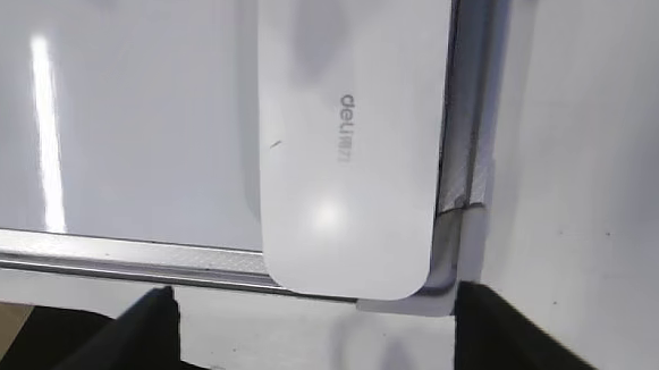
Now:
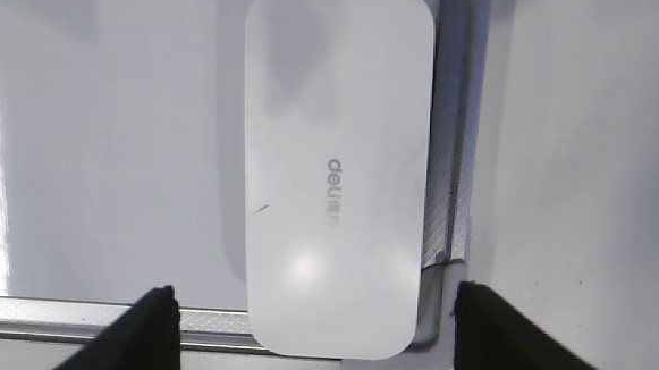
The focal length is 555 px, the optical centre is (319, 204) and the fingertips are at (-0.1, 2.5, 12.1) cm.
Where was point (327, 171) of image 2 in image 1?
[340, 107]
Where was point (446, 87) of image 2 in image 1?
[469, 23]
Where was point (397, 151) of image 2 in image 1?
[412, 85]
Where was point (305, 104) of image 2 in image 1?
[318, 39]
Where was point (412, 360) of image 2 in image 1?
[428, 303]
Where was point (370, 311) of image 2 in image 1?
[382, 251]
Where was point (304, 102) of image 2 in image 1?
[317, 37]
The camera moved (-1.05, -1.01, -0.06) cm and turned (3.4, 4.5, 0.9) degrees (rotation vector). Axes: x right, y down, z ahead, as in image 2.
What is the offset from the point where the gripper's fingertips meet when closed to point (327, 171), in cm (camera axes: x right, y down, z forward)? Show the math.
Same point in image 1: (340, 107)
Lens distortion: small
Corrected for the turn = (340, 107) rotated by (-3.4, -4.5, -0.9) degrees = (295, 141)
Parallax in x = 295 - 327 = -32 px
Pixels from centre = 295 - 319 = -24 px
Depth = (focal length · move right - pixels from centre · move ahead) / parallax = (555 · (-1.05) - (-24) · (-0.06)) / (-32) = (-582.75 - 1.44) / (-32) = -584.19 / (-32) = 18.3 cm
Right of the camera = (x - centre x) · depth / focal length = (327 - 319) · 18.3 / 555 = 0.3 cm
Down from the camera = (y - centre y) · depth / focal length = (171 - 204) · 18.3 / 555 = -1.1 cm
Offset = (right, down, depth) - fingertips = (0.3, -1.1, 18.3) - (-0.1, 2.5, 12.1) = (0.4, -3.6, 6.2) cm
Between the fingers? no
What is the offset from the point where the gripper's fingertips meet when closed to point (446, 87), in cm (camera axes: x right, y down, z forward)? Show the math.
Same point in image 1: (469, 23)
Lens distortion: small
Corrected for the turn = (469, 23) rotated by (-3.4, -4.5, -0.9) degrees = (418, 60)
Parallax in x = 418 - 446 = -28 px
Pixels from centre = 418 - 319 = 99 px
Depth = (focal length · move right - pixels from centre · move ahead) / parallax = (555 · (-1.05) - 99 · (-0.06)) / (-28) = (-582.75 - (-5.94)) / (-28) = -576.81 / (-28) = 20.6 cm
Right of the camera = (x - centre x) · depth / focal length = (446 - 319) · 20.6 / 555 = 4.7 cm
Down from the camera = (y - centre y) · depth / focal length = (87 - 204) · 20.6 / 555 = -4.3 cm
Offset = (right, down, depth) - fingertips = (4.7, -4.3, 20.6) - (-0.1, 2.5, 12.1) = (4.8, -6.8, 8.5) cm
Between the fingers? no
